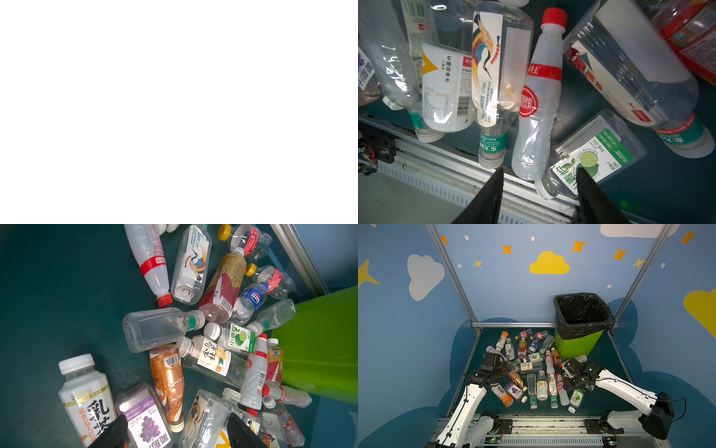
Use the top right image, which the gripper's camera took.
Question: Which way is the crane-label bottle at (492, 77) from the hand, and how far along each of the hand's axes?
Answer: Should be 4.8 centimetres left, 5.0 centimetres up and 7.3 centimetres forward.

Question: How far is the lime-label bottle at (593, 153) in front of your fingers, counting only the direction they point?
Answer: About 5.6 centimetres.

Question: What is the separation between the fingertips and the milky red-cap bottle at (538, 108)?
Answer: I estimate 6.2 centimetres.

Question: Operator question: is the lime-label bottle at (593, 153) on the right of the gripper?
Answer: Yes

